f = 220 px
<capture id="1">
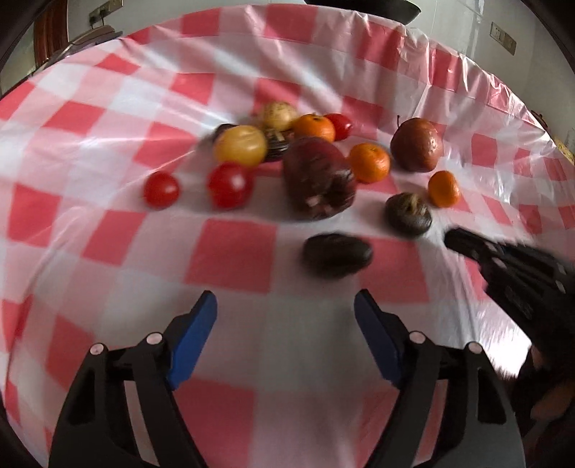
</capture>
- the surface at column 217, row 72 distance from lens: 212 mm.
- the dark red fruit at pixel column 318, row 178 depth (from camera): 135 mm.
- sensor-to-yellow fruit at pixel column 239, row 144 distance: 164 mm.
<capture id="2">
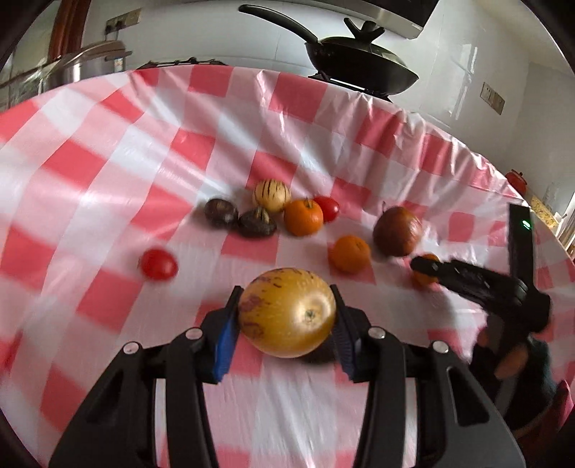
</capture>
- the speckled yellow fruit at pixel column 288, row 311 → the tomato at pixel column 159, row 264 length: 128 mm.
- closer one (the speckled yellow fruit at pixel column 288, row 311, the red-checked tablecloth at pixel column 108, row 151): The speckled yellow fruit.
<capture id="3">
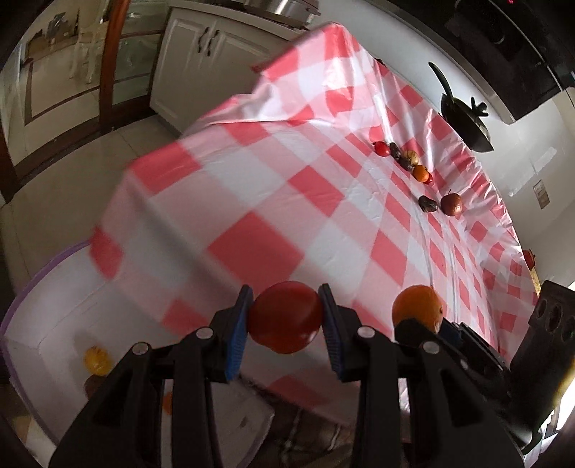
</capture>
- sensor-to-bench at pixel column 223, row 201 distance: 169 mm.
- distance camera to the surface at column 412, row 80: 771 mm.
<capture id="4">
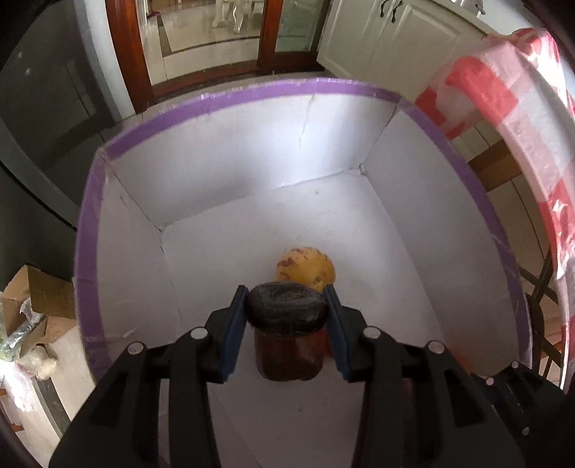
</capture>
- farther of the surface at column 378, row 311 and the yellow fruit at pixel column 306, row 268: The surface at column 378, row 311.
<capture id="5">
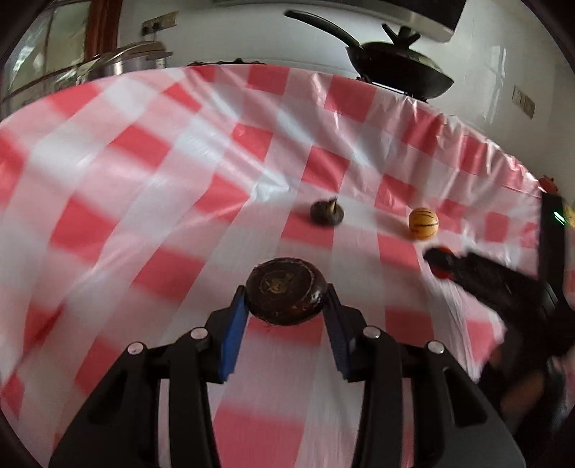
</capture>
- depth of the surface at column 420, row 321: 173 mm.
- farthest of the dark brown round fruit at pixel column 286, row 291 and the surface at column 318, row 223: The surface at column 318, row 223.
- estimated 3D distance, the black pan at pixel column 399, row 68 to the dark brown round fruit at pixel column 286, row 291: 526 mm.
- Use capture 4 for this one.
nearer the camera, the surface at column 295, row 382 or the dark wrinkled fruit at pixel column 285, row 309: The dark wrinkled fruit at pixel column 285, row 309.
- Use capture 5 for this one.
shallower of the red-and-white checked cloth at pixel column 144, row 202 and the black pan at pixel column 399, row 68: The red-and-white checked cloth.
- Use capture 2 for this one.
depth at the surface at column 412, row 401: 126 mm.
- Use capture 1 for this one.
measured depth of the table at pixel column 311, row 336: 115 mm.
